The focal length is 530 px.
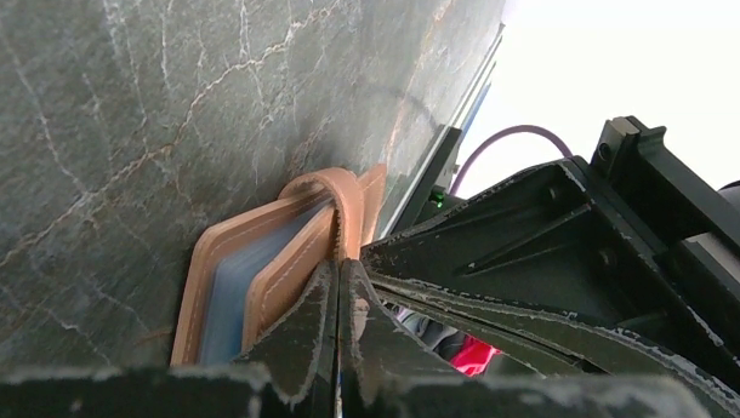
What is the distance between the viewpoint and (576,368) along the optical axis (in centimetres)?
16.3

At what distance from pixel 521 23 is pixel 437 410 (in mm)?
609

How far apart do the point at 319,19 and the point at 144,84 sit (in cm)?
6.8

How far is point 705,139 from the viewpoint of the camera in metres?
0.575

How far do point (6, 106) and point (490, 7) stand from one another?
0.436 meters

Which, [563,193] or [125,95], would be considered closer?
[125,95]

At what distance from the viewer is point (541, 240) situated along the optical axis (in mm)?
175

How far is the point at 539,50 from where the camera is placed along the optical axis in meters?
0.588

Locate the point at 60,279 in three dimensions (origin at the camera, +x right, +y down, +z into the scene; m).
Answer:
(-0.050, 0.011, 0.082)

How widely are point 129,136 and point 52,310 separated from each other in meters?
0.031

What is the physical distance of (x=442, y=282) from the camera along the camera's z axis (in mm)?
173

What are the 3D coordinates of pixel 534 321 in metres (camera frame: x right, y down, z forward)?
(0.048, 0.033, 0.157)

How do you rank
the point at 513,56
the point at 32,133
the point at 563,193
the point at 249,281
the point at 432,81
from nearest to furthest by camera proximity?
the point at 32,133 → the point at 249,281 → the point at 563,193 → the point at 432,81 → the point at 513,56

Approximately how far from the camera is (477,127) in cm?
63.8

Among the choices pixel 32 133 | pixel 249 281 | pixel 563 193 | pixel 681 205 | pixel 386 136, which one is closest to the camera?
pixel 32 133

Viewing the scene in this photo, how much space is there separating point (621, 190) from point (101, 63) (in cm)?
16.1

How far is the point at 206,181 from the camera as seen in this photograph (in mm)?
114

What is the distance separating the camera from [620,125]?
17.1 cm

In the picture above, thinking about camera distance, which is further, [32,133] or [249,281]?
[249,281]

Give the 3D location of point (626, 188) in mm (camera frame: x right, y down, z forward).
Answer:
(85, -7, 176)

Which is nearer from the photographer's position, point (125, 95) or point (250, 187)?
point (125, 95)

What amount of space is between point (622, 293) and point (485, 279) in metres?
0.041

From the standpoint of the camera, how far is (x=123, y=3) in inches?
2.99
